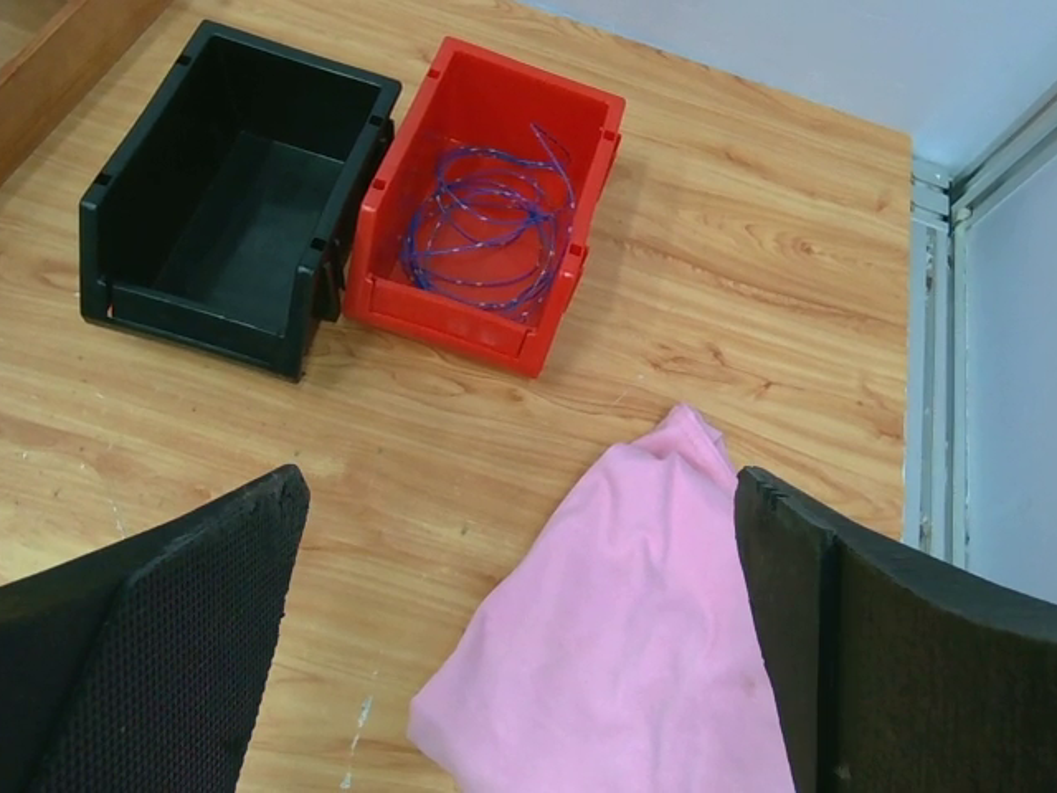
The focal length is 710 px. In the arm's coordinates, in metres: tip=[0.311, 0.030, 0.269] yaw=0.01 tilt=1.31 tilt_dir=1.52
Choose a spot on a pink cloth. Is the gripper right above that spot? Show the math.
Pink cloth: at (598, 693)
Where the gripper would land: (444, 631)
Offset right in the picture ~ 0.076 m
Offset up in the picture ~ -0.032 m
Picture right, in the arm's axes = (cos(yaw), sin(yaw)) = (cos(0.01), sin(0.01)) = (1.000, 0.010)
Picture up, in the arm's axes = (-sin(yaw), cos(yaw)) = (-0.010, 1.000)
Move = offset right * picture right + offset up * picture up = 0.076 * (1.000, 0.010) + (-0.032) * (-0.010, 1.000) = (0.076, -0.031) m
New position = tip + move = (0.311, 0.030) + (0.076, -0.031) = (0.387, -0.001) m
Length of the move = sqrt(0.076**2 + (-0.031)**2) = 0.082 m
Lined up (within 0.02 m)? 0.082 >= 0.02, so no
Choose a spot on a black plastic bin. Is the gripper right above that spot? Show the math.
Black plastic bin: at (223, 197)
Where the gripper would land: (444, 631)
Offset right in the picture ~ -0.156 m
Offset up in the picture ~ 0.259 m
Picture right, in the arm's axes = (cos(yaw), sin(yaw)) = (cos(0.01), sin(0.01)) = (1.000, 0.010)
Picture up, in the arm's axes = (-sin(yaw), cos(yaw)) = (-0.010, 1.000)
Move = offset right * picture right + offset up * picture up = -0.156 * (1.000, 0.010) + 0.259 * (-0.010, 1.000) = (-0.159, 0.257) m
New position = tip + move = (0.311, 0.030) + (-0.159, 0.257) = (0.152, 0.287) m
Length of the move = sqrt((-0.159)**2 + 0.257**2) = 0.302 m
Lined up (within 0.02 m)? 0.302 >= 0.02, so no
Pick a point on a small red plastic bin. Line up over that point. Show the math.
Small red plastic bin: at (481, 103)
Where the gripper would land: (444, 631)
Offset right in the picture ~ 0.000 m
Offset up in the picture ~ 0.325 m
Picture right, in the arm's axes = (cos(yaw), sin(yaw)) = (cos(0.01), sin(0.01)) = (1.000, 0.010)
Picture up, in the arm's axes = (-sin(yaw), cos(yaw)) = (-0.010, 1.000)
Move = offset right * picture right + offset up * picture up = 0.000 * (1.000, 0.010) + 0.325 * (-0.010, 1.000) = (-0.003, 0.325) m
New position = tip + move = (0.311, 0.030) + (-0.003, 0.325) = (0.308, 0.355) m
Length of the move = sqrt((-0.003)**2 + 0.325**2) = 0.325 m
Lined up before the move (within 0.02 m)? 0.325 >= 0.02, so no
